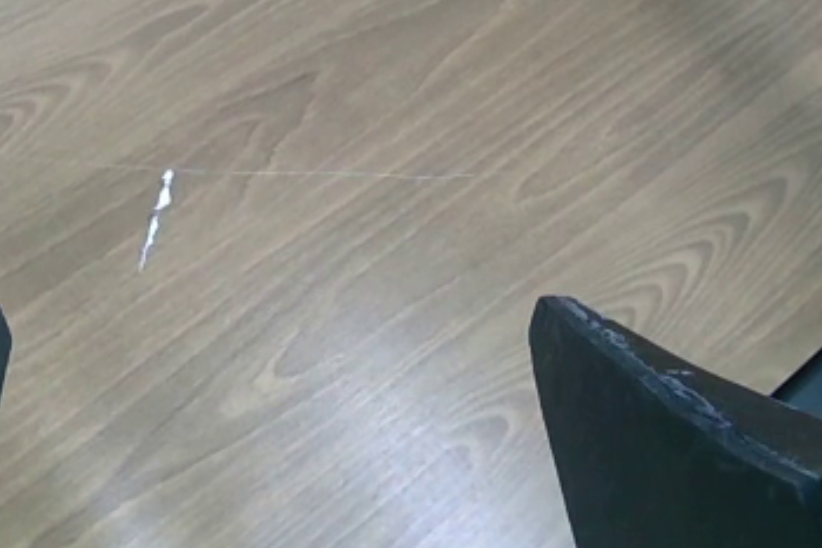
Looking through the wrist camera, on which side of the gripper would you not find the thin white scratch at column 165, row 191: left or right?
Right
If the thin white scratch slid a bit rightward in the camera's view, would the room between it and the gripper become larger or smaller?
Smaller
